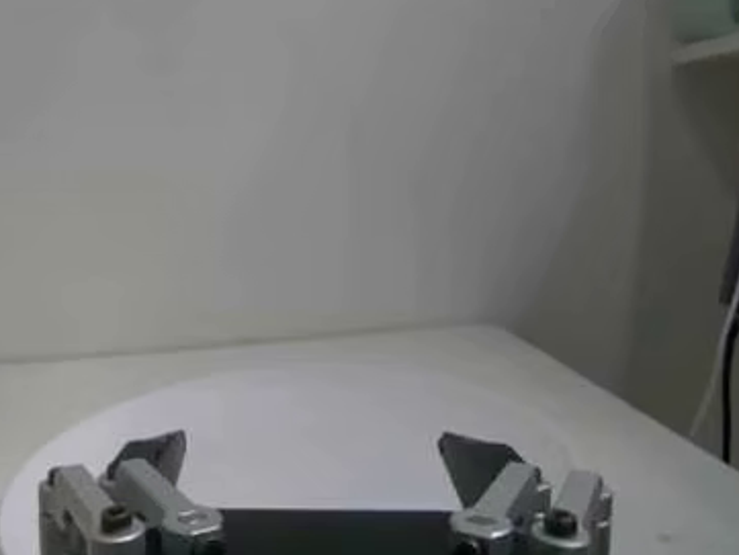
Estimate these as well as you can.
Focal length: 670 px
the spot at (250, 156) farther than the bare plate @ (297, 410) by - 15 cm.
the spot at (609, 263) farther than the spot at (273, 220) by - 11 cm.
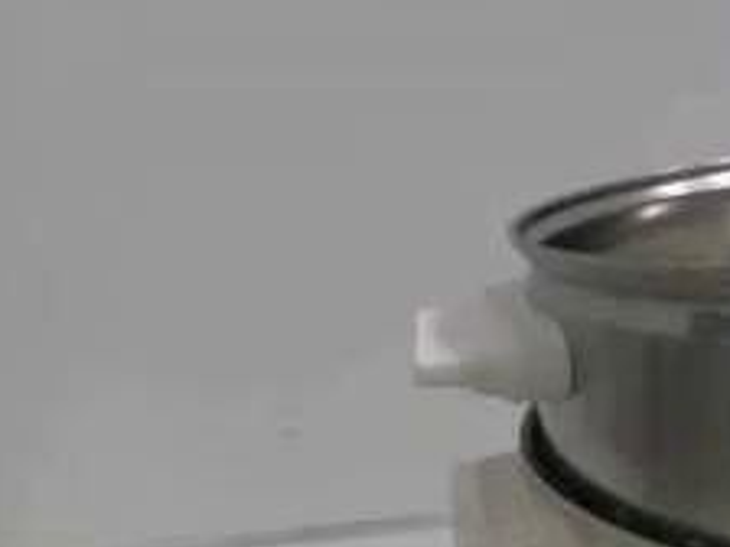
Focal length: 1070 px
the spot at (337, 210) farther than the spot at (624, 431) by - 37 cm.
